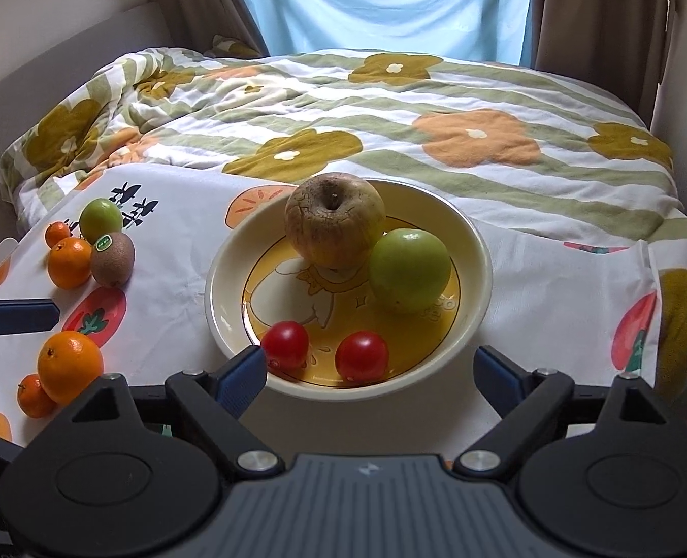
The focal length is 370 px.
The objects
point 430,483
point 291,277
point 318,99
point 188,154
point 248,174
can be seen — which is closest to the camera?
point 430,483

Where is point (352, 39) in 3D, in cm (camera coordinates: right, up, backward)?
(2.4, 102.4, -139.3)

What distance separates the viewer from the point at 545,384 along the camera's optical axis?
0.269 ft

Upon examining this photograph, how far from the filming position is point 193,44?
5.070ft

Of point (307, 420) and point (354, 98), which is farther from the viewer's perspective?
point (354, 98)

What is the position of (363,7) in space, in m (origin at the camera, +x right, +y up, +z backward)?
(0.065, 1.118, -1.272)

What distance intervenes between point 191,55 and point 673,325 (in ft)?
6.070

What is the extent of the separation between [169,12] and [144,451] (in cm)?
205.9

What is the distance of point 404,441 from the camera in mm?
206

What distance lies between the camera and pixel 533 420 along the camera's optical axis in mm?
67

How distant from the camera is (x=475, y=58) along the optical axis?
4.162ft

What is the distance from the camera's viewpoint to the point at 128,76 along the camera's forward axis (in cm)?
98.6

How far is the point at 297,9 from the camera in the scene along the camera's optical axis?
137.0cm

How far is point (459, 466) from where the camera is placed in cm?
5.6

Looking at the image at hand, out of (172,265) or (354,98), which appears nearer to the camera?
(172,265)

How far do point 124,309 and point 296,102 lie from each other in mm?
873

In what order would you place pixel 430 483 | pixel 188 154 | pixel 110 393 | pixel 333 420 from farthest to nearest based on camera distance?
pixel 188 154 > pixel 333 420 > pixel 110 393 > pixel 430 483

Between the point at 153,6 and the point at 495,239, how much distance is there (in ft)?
6.246

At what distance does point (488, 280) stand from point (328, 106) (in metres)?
0.871

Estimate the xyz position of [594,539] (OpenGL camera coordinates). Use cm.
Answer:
(3.3, -3.6, -3.3)

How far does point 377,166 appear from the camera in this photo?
0.694 meters

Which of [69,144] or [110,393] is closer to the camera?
[110,393]

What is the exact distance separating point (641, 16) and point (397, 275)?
134.4 centimetres
